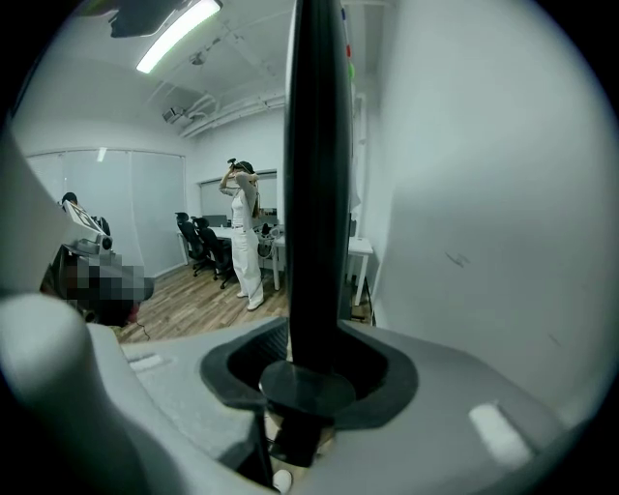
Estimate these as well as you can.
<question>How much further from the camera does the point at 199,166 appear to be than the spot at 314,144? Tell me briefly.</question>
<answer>Just about 2.82 m.</answer>
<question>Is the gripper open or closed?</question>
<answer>Can't tell from this view</answer>
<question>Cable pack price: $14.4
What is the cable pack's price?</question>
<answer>The cable pack costs $14.4.</answer>
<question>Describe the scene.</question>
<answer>A fisheye view shows a white-walled office with a wood-look floor, desks and black office chairs. A person in light clothing stands in the middle with both arms raised to head height. A tall black upright part and a grey base fill much of the foreground.</answer>
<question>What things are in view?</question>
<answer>Person, office chairs, desks, ceiling light, black upright part</answer>
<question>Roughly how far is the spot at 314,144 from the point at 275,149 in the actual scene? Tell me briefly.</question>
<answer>Looks like 3.11 m.</answer>
